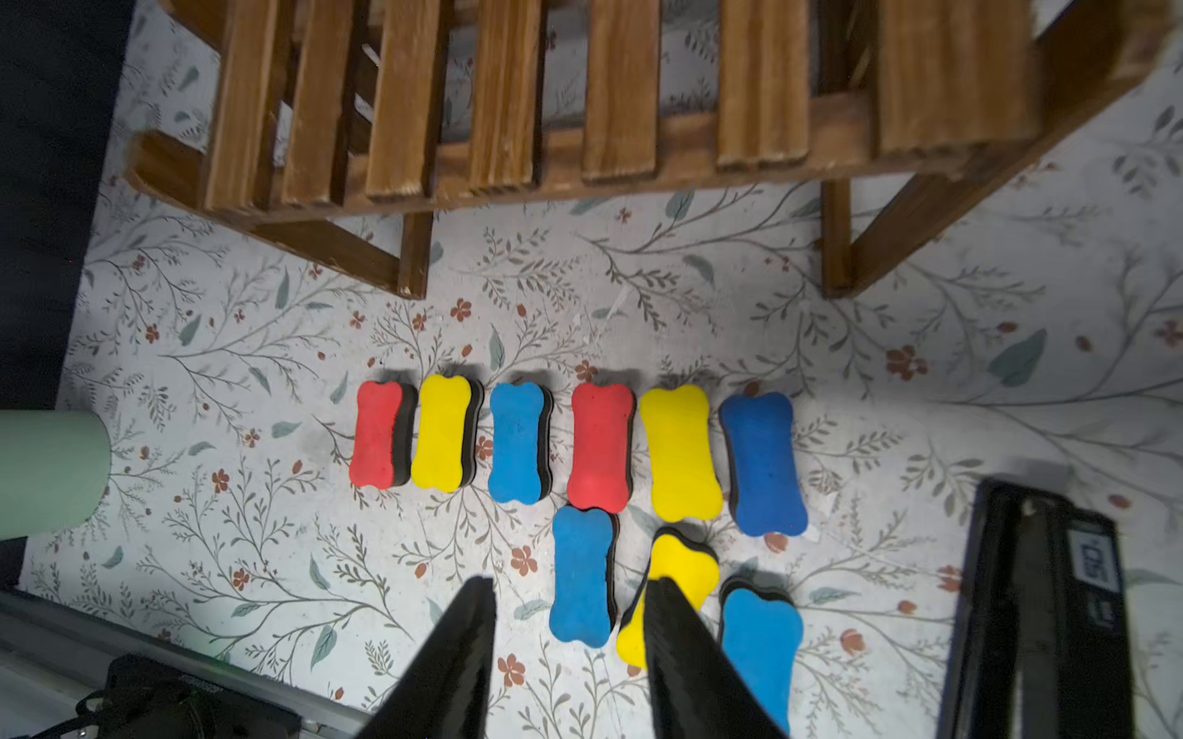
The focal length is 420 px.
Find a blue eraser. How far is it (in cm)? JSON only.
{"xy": [766, 501], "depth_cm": 22.2}
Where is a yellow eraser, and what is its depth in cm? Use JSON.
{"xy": [675, 411], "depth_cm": 24.2}
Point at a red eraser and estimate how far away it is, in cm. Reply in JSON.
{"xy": [601, 406], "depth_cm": 25.3}
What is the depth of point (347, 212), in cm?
17.0
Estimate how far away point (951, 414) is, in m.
0.222
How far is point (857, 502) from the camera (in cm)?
22.9
